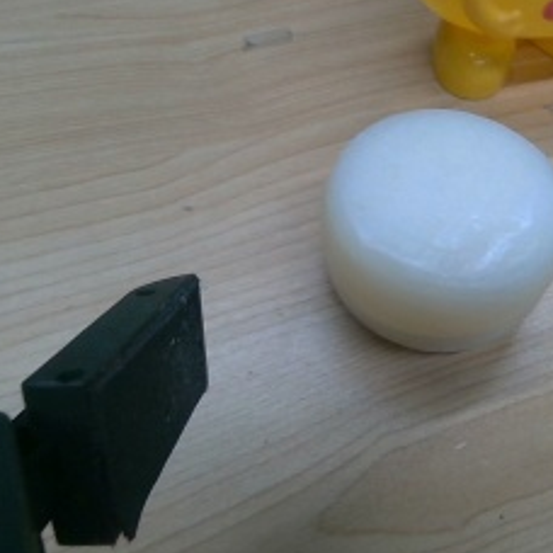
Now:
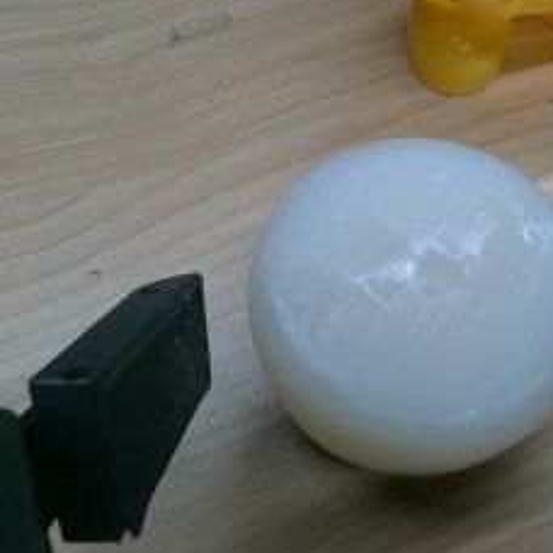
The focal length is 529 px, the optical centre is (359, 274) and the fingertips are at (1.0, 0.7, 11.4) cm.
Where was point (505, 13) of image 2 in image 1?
[511, 33]
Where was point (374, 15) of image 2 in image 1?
[406, 37]
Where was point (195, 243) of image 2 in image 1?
[267, 191]
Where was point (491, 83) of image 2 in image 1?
[497, 92]
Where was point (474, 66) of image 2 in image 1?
[485, 76]
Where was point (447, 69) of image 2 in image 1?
[464, 77]
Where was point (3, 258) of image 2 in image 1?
[117, 194]
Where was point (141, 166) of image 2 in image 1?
[222, 135]
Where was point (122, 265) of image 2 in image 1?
[209, 204]
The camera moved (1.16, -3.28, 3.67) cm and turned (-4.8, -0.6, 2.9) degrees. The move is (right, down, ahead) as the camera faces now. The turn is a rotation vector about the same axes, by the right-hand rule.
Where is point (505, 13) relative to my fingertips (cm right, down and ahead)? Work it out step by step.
Same point in image 1: (511, 33)
Lens distortion: small
Corrected for the turn = (511, 33) rotated by (4.8, 0.6, -2.9) degrees = (510, -32)
Parallax in y = -32 - 13 = -45 px
Pixels from centre = -32 - 274 = -306 px
Depth = (focal length · move down - pixels from centre · move ahead) / parallax = (529 · (-3.28) - (-306) · 3.67) / (-45) = (-1735.12 - (-1123.02)) / (-45) = -612.1 / (-45) = 13.6 cm
Right of the camera = (x - centre x) · depth / focal length = (505 - 359) · 13.6 / 529 = 3.8 cm
Down from the camera = (y - centre y) · depth / focal length = (13 - 274) · 13.6 / 529 = -6.7 cm
Offset = (right, down, depth) - fingertips = (3.8, -6.7, 13.6) - (1.0, 0.7, 11.4) = (2.8, -7.4, 2.2) cm
Would the fingertips close on that exact spot? no
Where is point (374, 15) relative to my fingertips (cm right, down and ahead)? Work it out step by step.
Same point in image 1: (406, 37)
Lens distortion: small
Corrected for the turn = (406, 37) rotated by (4.8, 0.6, -2.9) degrees = (400, -21)
Parallax in y = -21 - 15 = -36 px
Pixels from centre = -21 - 274 = -295 px
Depth = (focal length · move down - pixels from centre · move ahead) / parallax = (529 · (-3.28) - (-295) · 3.67) / (-36) = (-1735.12 - (-1082.65)) / (-36) = -652.47 / (-36) = 18.1 cm
Right of the camera = (x - centre x) · depth / focal length = (374 - 359) · 18.1 / 529 = 0.5 cm
Down from the camera = (y - centre y) · depth / focal length = (15 - 274) · 18.1 / 529 = -8.9 cm
Offset = (right, down, depth) - fingertips = (0.5, -8.9, 18.1) - (1.0, 0.7, 11.4) = (-0.5, -9.6, 6.7) cm
Would the fingertips close on that exact spot? no
